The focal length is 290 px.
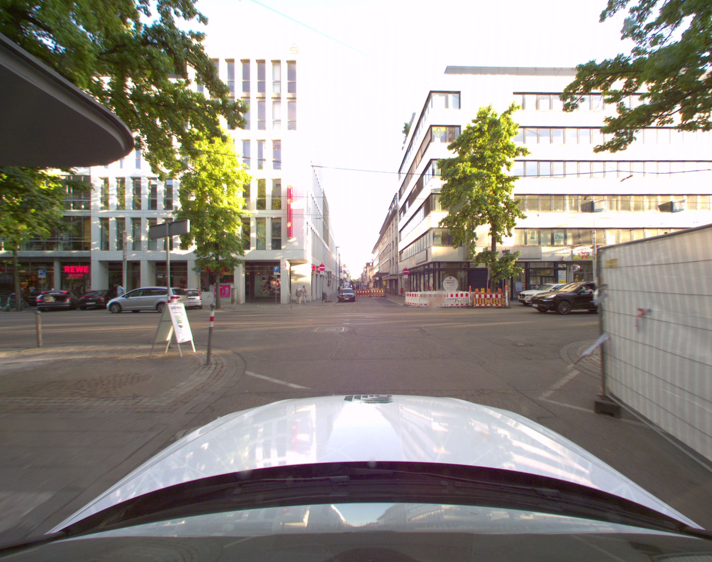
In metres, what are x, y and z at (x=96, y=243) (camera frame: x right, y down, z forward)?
(-22.09, -3.12, 25.61)

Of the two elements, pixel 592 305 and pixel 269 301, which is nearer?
pixel 592 305

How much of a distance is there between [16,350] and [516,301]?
2993 cm

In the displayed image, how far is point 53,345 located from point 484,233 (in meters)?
27.2

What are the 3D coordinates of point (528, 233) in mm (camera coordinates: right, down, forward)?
(16112, -4347, 26743)

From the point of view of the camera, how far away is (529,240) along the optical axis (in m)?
26.7

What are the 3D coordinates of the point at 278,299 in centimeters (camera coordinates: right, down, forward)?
(-772, 184, 2922)

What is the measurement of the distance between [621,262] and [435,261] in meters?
23.2

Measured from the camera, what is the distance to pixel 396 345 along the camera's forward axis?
7603 millimetres

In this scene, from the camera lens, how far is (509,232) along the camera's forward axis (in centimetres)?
2185

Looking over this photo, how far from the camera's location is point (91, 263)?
95.3 ft

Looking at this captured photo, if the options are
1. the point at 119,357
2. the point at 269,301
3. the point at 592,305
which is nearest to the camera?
the point at 592,305

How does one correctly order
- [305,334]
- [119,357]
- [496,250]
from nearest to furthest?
[119,357], [305,334], [496,250]

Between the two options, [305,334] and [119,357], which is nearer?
[119,357]

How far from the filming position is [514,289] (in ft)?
86.3

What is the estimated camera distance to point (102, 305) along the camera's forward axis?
22178 mm

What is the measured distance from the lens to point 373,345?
759 cm

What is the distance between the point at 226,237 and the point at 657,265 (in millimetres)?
22255

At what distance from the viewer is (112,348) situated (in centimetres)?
780

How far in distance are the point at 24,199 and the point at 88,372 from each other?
16.7 ft

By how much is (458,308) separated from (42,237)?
20.8 meters

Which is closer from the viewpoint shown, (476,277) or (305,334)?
(305,334)

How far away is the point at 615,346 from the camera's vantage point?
131 inches
